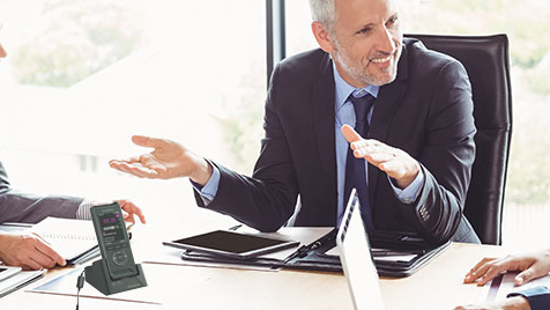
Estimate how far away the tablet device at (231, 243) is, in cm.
202.5
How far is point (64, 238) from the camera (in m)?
2.104
